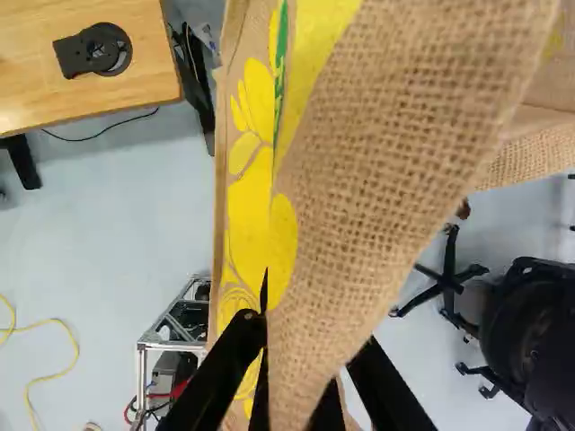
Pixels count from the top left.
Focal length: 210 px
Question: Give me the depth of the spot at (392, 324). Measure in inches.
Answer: Approx. 56.2in

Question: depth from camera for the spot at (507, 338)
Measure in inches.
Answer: Approx. 30.1in

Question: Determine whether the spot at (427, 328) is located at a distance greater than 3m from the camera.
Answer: No

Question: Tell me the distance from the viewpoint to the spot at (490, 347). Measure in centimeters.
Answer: Approx. 80.7cm

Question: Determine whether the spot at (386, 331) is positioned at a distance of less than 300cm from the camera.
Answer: Yes

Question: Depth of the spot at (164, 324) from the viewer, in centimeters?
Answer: Approx. 72.0cm

